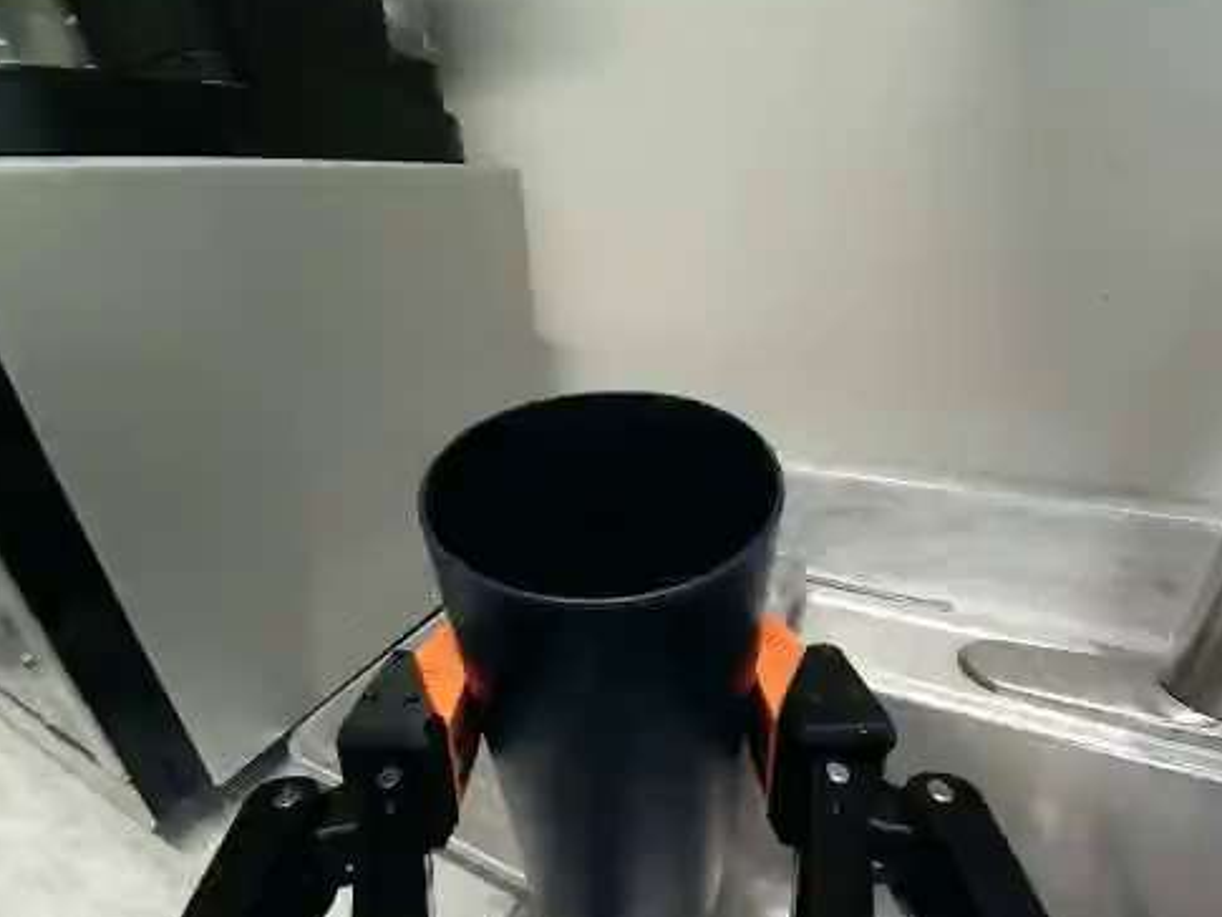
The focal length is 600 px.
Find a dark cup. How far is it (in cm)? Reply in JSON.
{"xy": [598, 527], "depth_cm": 17.9}
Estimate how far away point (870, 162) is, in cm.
40.2
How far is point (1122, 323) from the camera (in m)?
0.379
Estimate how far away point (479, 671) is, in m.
0.120
